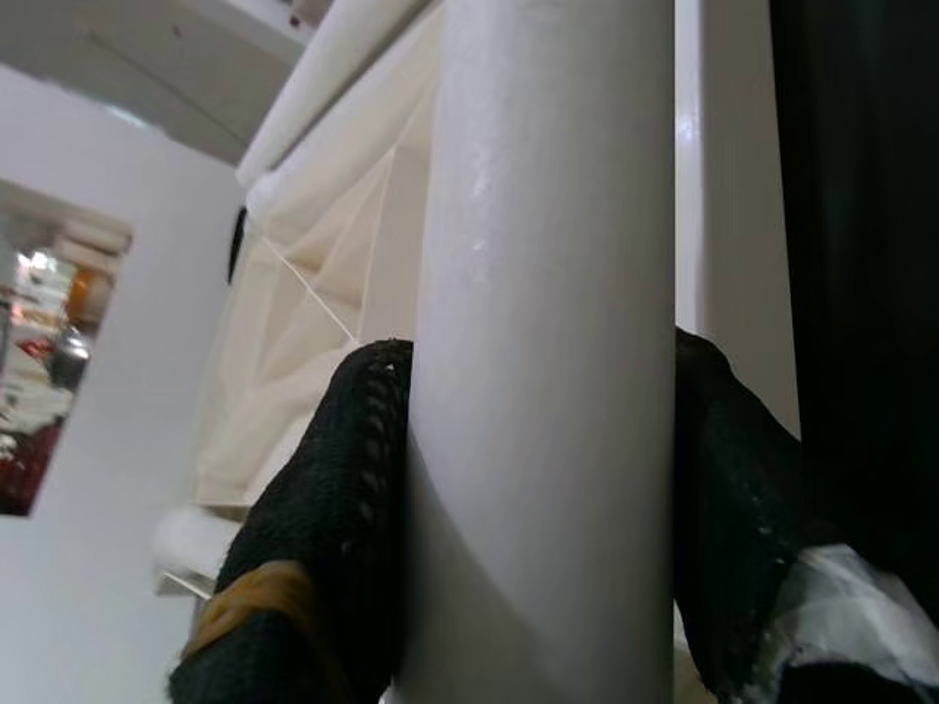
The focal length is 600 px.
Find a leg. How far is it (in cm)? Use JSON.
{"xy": [552, 339], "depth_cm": 6.5}
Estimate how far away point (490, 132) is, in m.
0.071
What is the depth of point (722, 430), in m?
0.065
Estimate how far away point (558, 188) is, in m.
0.068
